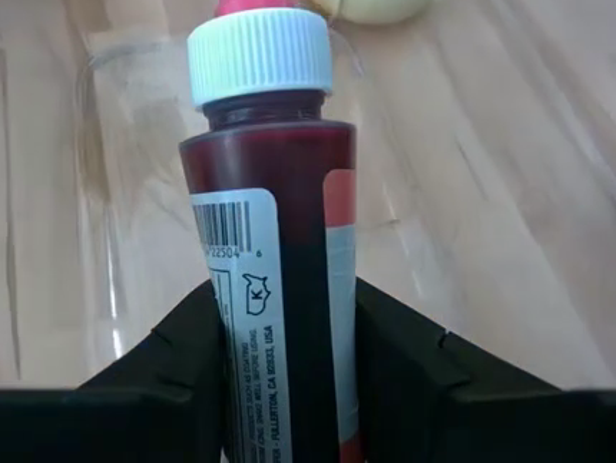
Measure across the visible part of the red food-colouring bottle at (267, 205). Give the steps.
Real span ≈ 2.7 cm
Endpoints: (194, 207), (353, 203)
Apparent span = √((353 - 194)² + (207 - 203)²) = 159 px
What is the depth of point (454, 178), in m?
0.216
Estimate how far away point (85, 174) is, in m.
0.211
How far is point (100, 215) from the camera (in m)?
0.203
